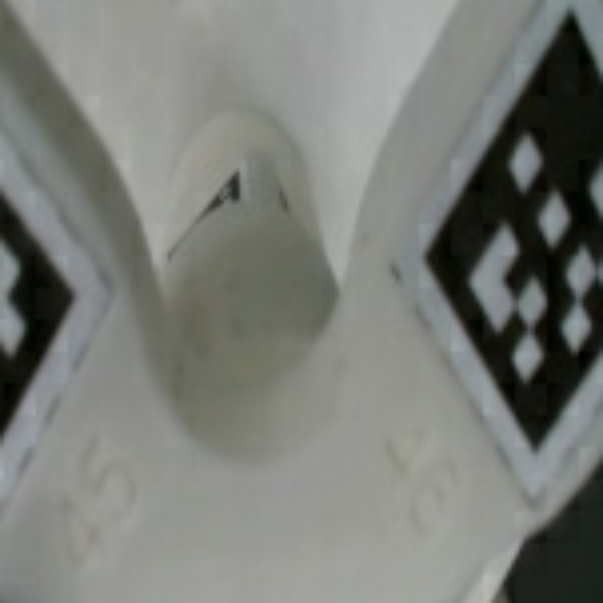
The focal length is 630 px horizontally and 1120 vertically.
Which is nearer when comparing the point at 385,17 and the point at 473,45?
the point at 473,45

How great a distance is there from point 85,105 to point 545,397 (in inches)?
5.25

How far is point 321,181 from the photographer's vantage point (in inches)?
7.07

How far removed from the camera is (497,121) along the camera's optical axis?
62 millimetres

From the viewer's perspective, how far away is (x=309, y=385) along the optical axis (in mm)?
73

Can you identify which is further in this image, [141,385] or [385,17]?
[385,17]

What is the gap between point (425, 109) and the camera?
0.06 meters

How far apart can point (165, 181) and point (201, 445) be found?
11.1cm

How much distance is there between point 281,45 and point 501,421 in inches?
4.47

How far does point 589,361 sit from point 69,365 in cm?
5.6

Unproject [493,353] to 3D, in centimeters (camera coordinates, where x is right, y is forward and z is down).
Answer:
(2.1, 6.8, 0.3)

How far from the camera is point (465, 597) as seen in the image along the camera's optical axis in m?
0.07

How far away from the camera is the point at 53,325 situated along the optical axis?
6.6 cm

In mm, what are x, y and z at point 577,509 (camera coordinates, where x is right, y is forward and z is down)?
(95, 219, 40)

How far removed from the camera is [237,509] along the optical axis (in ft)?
0.24

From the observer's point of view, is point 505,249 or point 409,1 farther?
point 409,1

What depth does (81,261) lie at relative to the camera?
0.06 metres

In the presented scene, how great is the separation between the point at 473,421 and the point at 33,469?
4.7 cm

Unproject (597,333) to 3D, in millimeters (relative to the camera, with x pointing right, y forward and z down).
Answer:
(32, 68, 2)

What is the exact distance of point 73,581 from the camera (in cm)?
6.5

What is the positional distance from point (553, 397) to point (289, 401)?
0.03m
